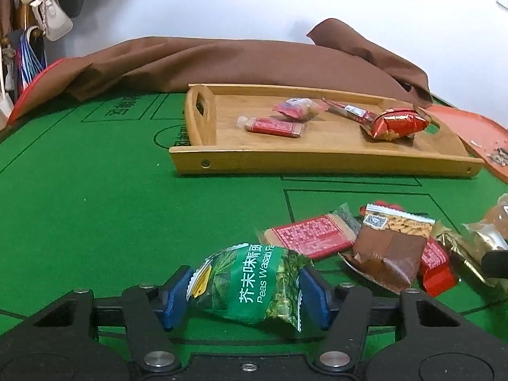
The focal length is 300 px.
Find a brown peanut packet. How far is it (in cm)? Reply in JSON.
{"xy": [389, 244], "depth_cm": 17.6}
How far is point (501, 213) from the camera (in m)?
0.20
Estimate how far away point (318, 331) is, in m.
0.15
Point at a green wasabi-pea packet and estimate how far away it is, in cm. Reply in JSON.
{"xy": [244, 282], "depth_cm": 13.6}
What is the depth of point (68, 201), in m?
0.23
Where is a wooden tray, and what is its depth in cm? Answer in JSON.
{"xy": [333, 154], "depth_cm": 26.8}
